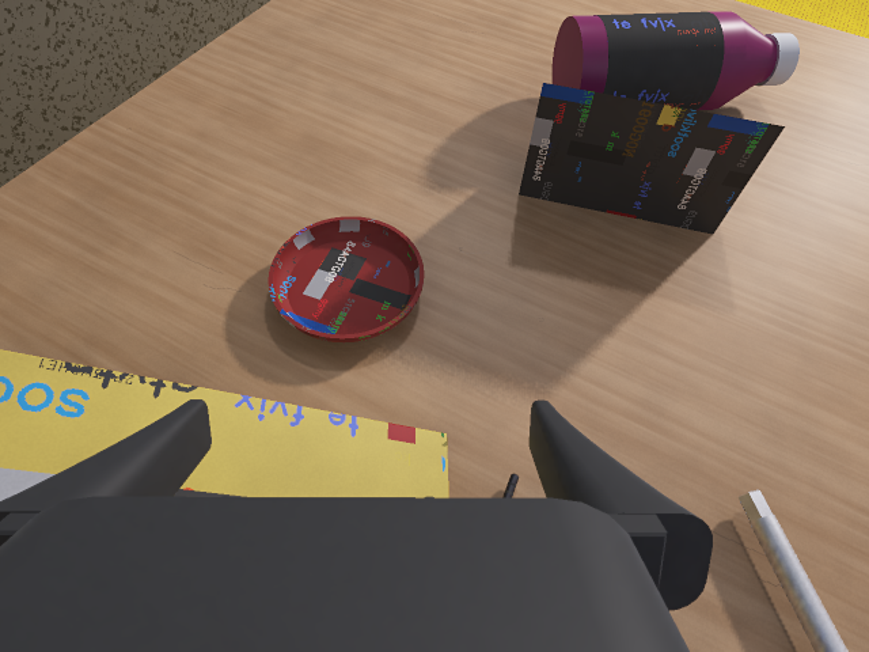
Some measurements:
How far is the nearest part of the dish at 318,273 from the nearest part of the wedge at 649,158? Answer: 77 millimetres.
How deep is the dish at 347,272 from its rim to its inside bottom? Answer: 9 millimetres.
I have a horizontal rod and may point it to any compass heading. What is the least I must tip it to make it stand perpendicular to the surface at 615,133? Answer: 0°.
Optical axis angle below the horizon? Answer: 57°.
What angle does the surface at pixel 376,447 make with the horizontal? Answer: 26°.
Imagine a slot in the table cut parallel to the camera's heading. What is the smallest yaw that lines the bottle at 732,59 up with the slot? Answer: 80°.
